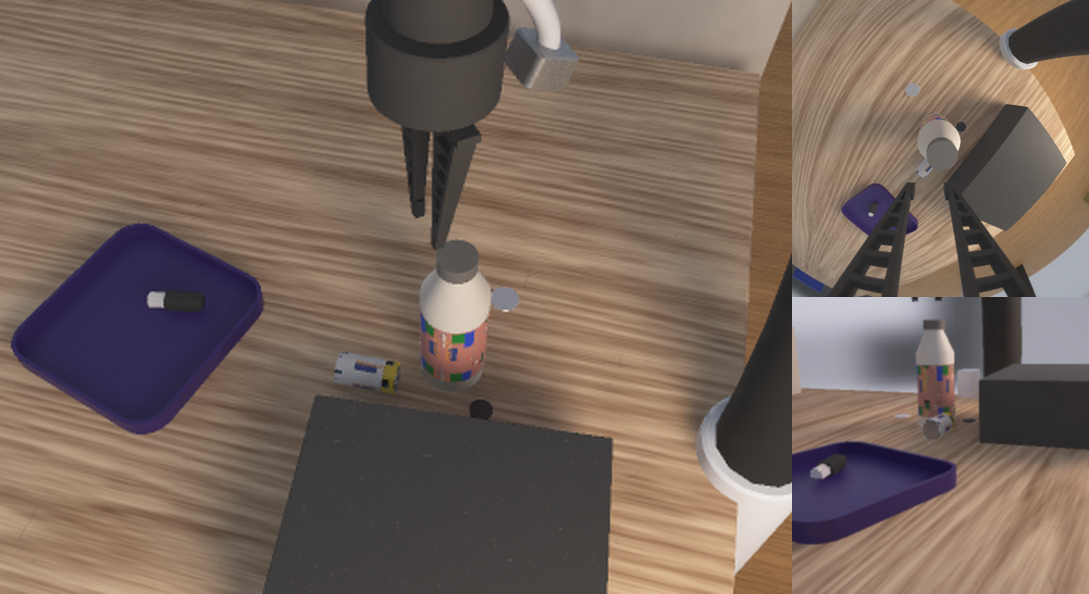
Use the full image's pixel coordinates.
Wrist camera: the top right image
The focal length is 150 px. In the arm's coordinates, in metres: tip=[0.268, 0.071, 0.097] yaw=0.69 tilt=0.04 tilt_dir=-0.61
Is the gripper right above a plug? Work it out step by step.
Plug: pixel (873, 208)
Spot straight below the gripper: (928, 159)
Offset right in the image ≈ -0.135 m
Offset up in the image ≈ -0.166 m
Image right, in the arm's axes = (cos(yaw), sin(yaw)) = (cos(0.69), sin(0.69)) = (0.771, 0.637)
Image up, in the arm's axes = (-sin(yaw), cos(yaw)) = (-0.637, 0.771)
Move = offset right × image right + offset up × image up = -0.135 × (0.771, 0.637) + (-0.166) × (-0.637, 0.771) = (0.002, -0.214) m
Goal = tip + move = (0.268, 0.071) + (0.002, -0.214) = (0.270, -0.143) m
Distance to move = √(0.002² + (-0.214)²) = 0.214 m
Lined up (within 0.02 m)? 0.214 ≥ 0.02, so no
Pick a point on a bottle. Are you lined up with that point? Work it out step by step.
Bottle: pixel (939, 147)
Spot straight below the gripper: (928, 159)
Offset right in the image ≈ 0.010 m
Offset up in the image ≈ 0.027 m
Image right, in the arm's axes = (cos(yaw), sin(yaw)) = (cos(0.69), sin(0.69)) = (0.771, 0.637)
Image up, in the arm's axes = (-sin(yaw), cos(yaw)) = (-0.637, 0.771)
Move = offset right × image right + offset up × image up = 0.010 × (0.771, 0.637) + 0.027 × (-0.637, 0.771) = (-0.009, 0.027) m
Goal = tip + move = (0.268, 0.071) + (-0.009, 0.027) = (0.259, 0.098) m
Distance to move = √((-0.009)² + 0.027²) = 0.028 m
Lined up (within 0.02 m)? 0.028 ≥ 0.02, so no
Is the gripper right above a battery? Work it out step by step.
Battery: pixel (923, 169)
Spot straight below the gripper: (928, 159)
Offset right in the image ≈ -0.010 m
Offset up in the image ≈ -0.056 m
Image right, in the arm's axes = (cos(yaw), sin(yaw)) = (cos(0.69), sin(0.69)) = (0.771, 0.637)
Image up, in the arm's axes = (-sin(yaw), cos(yaw)) = (-0.637, 0.771)
Move = offset right × image right + offset up × image up = -0.010 × (0.771, 0.637) + (-0.056) × (-0.637, 0.771) = (0.028, -0.050) m
Goal = tip + move = (0.268, 0.071) + (0.028, -0.050) = (0.296, 0.021) m
Distance to move = √(0.028² + (-0.050)²) = 0.057 m
Lined up (within 0.02 m)? 0.057 ≥ 0.02, so no
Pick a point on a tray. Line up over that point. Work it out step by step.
Tray: pixel (863, 206)
Spot straight below the gripper: (928, 159)
Offset right in the image ≈ -0.170 m
Offset up in the image ≈ -0.175 m
Image right, in the arm's axes = (cos(yaw), sin(yaw)) = (cos(0.69), sin(0.69)) = (0.771, 0.637)
Image up, in the arm's axes = (-sin(yaw), cos(yaw)) = (-0.637, 0.771)
Move = offset right × image right + offset up × image up = -0.170 × (0.771, 0.637) + (-0.175) × (-0.637, 0.771) = (-0.020, -0.243) m
Goal = tip + move = (0.268, 0.071) + (-0.020, -0.243) = (0.248, -0.172) m
Distance to move = √((-0.020)² + (-0.243)²) = 0.244 m
Lined up before the move (within 0.02 m)? 0.244 ≥ 0.02, so no
